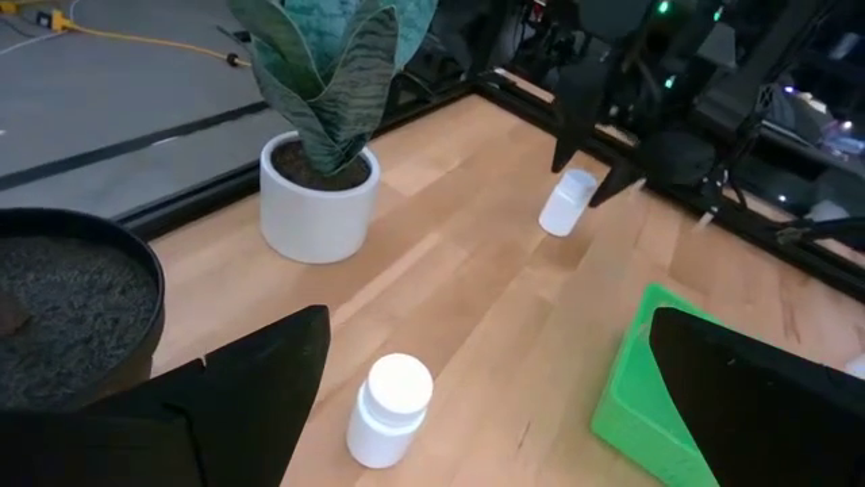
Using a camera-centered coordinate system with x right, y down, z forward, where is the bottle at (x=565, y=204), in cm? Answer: (14.3, -4.8, 48.3)
